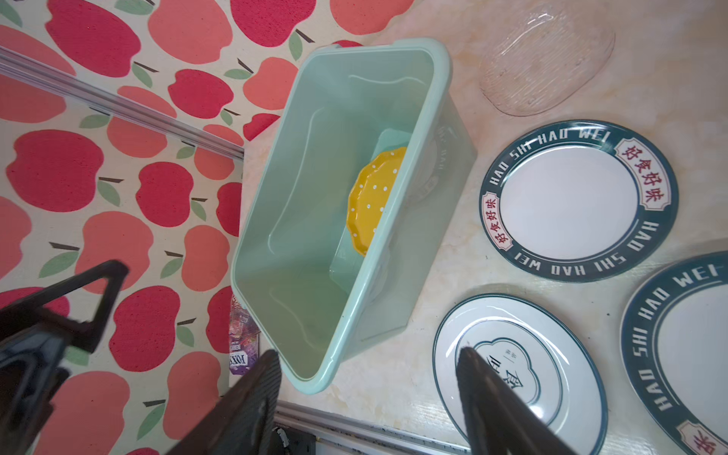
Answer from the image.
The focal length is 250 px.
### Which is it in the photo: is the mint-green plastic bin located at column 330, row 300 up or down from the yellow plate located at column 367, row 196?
Down

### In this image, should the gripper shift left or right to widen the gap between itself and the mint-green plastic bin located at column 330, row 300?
Right

